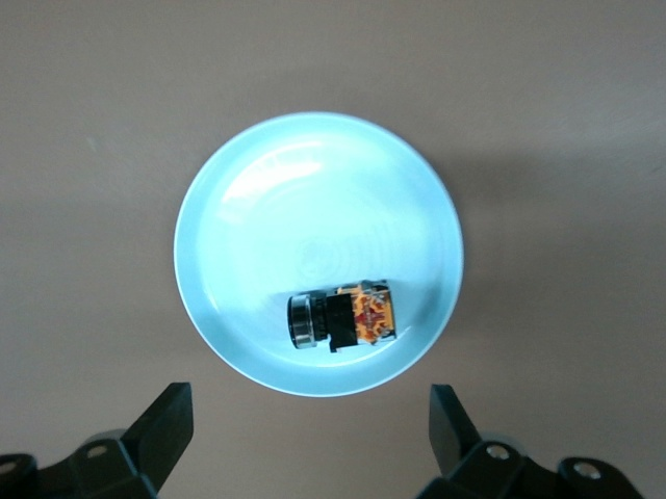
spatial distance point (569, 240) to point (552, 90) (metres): 0.10
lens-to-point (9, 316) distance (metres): 0.30
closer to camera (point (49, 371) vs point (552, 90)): point (552, 90)
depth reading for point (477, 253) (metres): 0.27
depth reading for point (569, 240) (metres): 0.27
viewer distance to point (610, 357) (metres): 0.28
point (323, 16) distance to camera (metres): 0.25
